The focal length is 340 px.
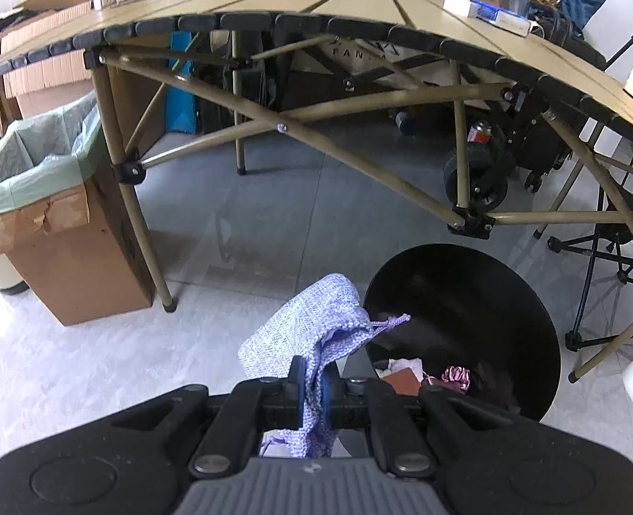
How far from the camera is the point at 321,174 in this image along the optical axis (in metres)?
0.89

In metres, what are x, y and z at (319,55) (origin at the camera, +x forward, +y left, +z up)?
(0.691, -0.008, 0.466)

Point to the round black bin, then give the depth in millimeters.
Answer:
(461,325), 433 millimeters

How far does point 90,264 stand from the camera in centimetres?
45.5

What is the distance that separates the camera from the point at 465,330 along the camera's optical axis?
0.43m

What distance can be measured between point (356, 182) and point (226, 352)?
54.7cm

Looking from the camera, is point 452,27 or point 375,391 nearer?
point 375,391

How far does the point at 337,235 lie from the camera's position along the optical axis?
0.74 m

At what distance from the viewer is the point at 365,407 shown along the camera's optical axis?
8.7cm

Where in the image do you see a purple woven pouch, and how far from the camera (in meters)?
[303, 329], 0.139 meters

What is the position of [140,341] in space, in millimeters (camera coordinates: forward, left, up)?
(542, 315, -147)

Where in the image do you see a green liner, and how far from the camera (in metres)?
(34, 181), 0.309 metres

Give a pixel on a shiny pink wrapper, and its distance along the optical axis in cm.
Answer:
(455, 377), 44.7 cm

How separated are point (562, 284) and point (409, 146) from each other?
623mm

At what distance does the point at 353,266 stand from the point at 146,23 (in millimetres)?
586

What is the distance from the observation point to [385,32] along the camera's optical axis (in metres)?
0.15

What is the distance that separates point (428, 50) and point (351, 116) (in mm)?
1056

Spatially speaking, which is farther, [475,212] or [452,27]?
[475,212]

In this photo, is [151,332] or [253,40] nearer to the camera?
[151,332]

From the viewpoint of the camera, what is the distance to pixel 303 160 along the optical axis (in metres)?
0.92

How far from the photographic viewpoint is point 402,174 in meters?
0.92
